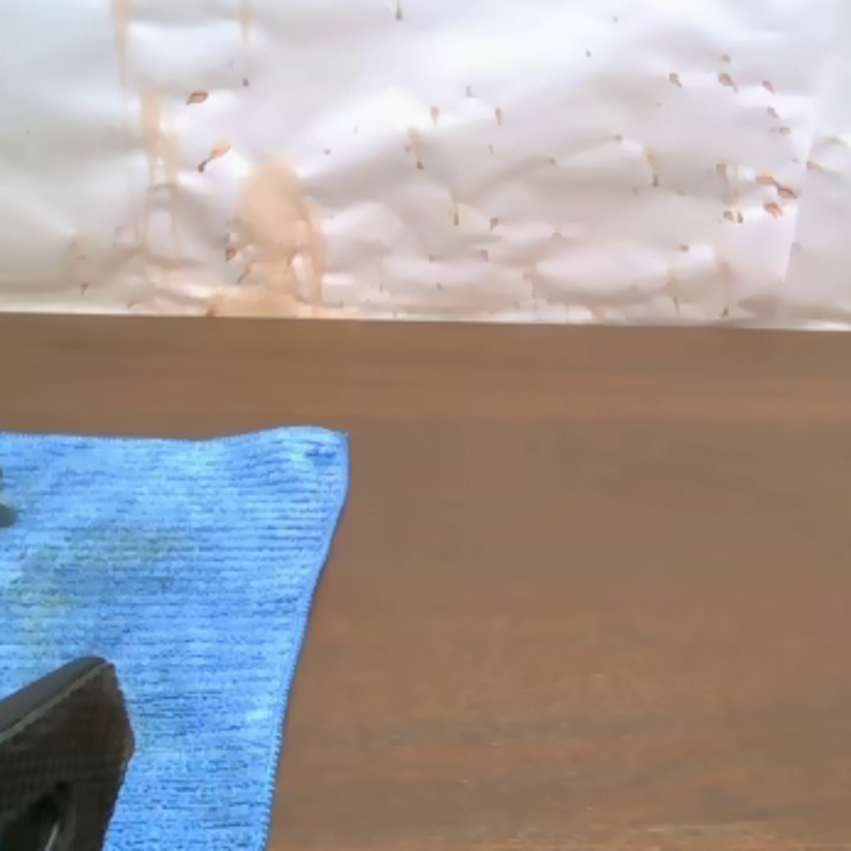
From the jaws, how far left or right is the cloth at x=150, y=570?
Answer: From here, 16.7 centimetres to the left.
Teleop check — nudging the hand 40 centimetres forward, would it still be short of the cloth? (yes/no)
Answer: No.
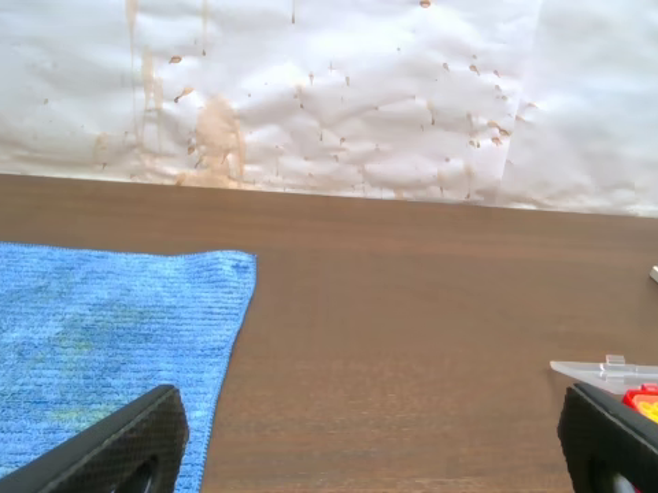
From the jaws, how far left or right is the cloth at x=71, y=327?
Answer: From here, 23.6 centimetres to the left.
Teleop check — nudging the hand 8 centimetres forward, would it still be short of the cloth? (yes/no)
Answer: Yes.
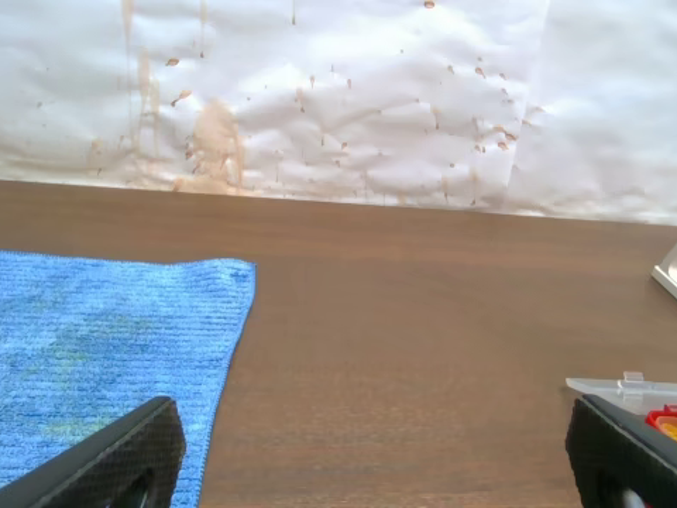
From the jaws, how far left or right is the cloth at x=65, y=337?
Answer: From here, 23.7 centimetres to the left.
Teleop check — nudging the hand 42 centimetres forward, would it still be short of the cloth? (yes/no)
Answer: No.
